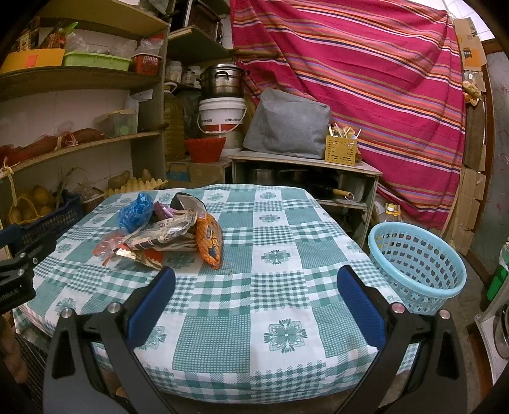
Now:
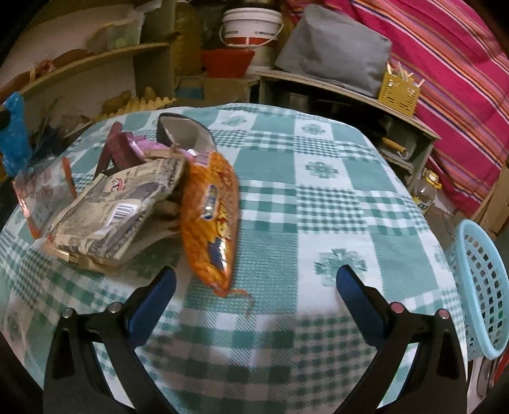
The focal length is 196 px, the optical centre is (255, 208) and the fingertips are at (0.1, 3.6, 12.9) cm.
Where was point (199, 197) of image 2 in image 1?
[203, 230]
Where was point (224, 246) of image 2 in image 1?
[216, 248]
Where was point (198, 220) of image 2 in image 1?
[204, 239]
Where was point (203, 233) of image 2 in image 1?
[206, 244]
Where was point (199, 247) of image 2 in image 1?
[205, 249]
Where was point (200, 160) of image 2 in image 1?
[201, 216]
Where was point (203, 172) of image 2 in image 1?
[204, 220]
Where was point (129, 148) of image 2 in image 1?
[162, 210]
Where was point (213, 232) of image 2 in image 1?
[210, 244]
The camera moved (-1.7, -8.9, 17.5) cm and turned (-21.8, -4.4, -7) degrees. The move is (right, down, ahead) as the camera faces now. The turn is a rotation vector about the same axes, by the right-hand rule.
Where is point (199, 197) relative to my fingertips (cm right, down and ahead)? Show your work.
Match in image 1: (203, 230)
Lens distortion: small
With the camera's turn undone = (203, 230) rotated by (21.8, 4.4, 7) degrees = (220, 149)
Shift in y = 149 - 197 = -48 px
Pixels from centre = 149 - 208 = -59 px
Depth = (focal length * move down - pixels from centre * move ahead) / shift = (196 * (-8.9) - (-59) * 17.5) / (-48) = (-1744.4 - (-1032.5)) / (-48) = -711.9 / (-48) = 14.8 cm
Right of the camera = (x - centre x) * depth / focal length = (199 - 255) * 14.8 / 196 = -4.2 cm
Down from the camera = (y - centre y) * depth / focal length = (197 - 208) * 14.8 / 196 = -0.8 cm
From the fingertips = (right, down, depth) - fingertips = (-4.2, -0.8, 14.8) - (0.1, 3.6, 12.9) = (-4.3, -4.4, 1.9) cm
Would closing now pinch that exact spot? no
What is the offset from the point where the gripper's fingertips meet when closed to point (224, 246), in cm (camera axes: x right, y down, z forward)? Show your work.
Match in image 1: (216, 248)
Lens distortion: small
With the camera's turn undone = (216, 248) rotated by (21.8, 4.4, 7) degrees = (232, 169)
Shift in y = 169 - 246 = -77 px
Pixels from centre = 169 - 208 = -39 px
Depth = (focal length * move down - pixels from centre * move ahead) / shift = (196 * (-8.9) - (-39) * 17.5) / (-77) = (-1744.4 - (-682.5)) / (-77) = -1061.9 / (-77) = 13.8 cm
Right of the camera = (x - centre x) * depth / focal length = (224 - 255) * 13.8 / 196 = -2.2 cm
Down from the camera = (y - centre y) * depth / focal length = (246 - 208) * 13.8 / 196 = 2.7 cm
From the fingertips = (right, down, depth) - fingertips = (-2.2, 2.7, 13.8) - (0.1, 3.6, 12.9) = (-2.3, -0.9, 0.9) cm
Would closing now pinch that exact spot? maybe
